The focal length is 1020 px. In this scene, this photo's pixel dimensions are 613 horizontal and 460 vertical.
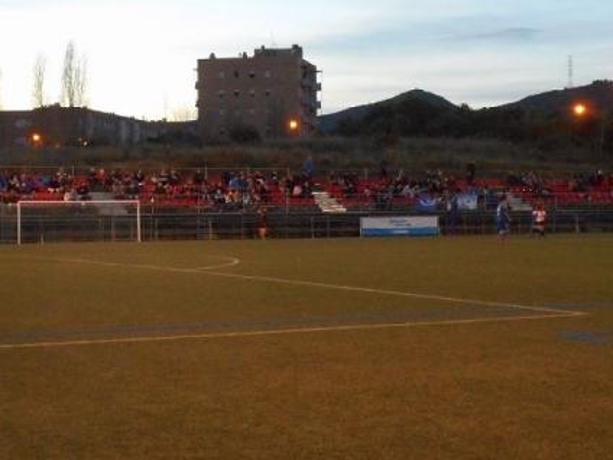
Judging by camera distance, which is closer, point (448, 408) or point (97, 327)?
point (448, 408)

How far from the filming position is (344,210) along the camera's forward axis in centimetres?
4784

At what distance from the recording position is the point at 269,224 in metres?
45.1

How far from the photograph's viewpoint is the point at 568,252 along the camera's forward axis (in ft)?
102

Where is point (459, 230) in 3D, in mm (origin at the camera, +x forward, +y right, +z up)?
(47581, 7155, -34)

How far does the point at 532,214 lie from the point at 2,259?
2620cm

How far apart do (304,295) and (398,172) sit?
4110 centimetres

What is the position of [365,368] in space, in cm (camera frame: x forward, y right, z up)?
(1020, 59, -138)

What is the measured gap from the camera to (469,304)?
52.9 feet

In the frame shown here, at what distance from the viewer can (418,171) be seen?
6547 cm

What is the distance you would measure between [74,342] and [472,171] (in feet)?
148

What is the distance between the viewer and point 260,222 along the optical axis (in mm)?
44060

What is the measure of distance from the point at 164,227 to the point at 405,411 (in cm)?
3624

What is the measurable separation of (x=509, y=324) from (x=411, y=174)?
1901 inches

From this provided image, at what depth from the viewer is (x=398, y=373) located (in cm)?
984

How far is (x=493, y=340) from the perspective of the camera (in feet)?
39.6

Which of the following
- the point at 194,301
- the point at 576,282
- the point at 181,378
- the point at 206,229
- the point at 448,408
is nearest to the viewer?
the point at 448,408

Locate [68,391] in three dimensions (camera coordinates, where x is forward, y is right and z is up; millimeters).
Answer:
(9132, -2114, -1432)

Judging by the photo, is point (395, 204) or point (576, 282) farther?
point (395, 204)

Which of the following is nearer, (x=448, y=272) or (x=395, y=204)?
(x=448, y=272)

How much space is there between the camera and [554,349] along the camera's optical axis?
11.3m

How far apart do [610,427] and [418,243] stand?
101 ft

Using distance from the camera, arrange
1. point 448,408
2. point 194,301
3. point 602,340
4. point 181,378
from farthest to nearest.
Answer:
point 194,301 → point 602,340 → point 181,378 → point 448,408
